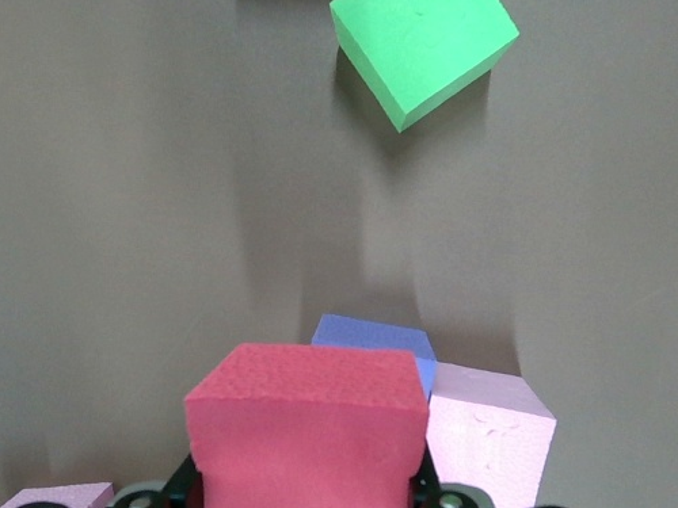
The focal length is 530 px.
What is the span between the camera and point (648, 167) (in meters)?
0.290

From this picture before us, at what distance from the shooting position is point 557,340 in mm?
302

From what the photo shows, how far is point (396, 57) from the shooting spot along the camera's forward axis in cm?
23.5

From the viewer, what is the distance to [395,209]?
0.301 m

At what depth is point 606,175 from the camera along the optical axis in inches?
11.50

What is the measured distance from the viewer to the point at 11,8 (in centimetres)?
30.5

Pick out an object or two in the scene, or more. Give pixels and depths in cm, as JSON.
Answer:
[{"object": "red block", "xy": [309, 469], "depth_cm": 12.4}]

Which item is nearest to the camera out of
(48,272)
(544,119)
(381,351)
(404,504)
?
(404,504)

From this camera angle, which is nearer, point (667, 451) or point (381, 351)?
point (381, 351)

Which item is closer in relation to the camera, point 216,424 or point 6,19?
point 216,424

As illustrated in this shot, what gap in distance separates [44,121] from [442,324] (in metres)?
0.261

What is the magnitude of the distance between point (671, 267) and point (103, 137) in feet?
1.097

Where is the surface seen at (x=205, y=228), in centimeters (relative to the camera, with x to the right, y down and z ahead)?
(-7.8, -1.5, 30.9)

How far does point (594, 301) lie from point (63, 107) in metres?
0.327

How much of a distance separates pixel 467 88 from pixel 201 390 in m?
0.230

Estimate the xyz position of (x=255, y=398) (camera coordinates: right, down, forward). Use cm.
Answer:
(-2.0, 3.5, 12.5)

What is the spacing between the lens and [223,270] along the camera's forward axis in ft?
1.018

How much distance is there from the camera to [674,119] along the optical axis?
0.287 m
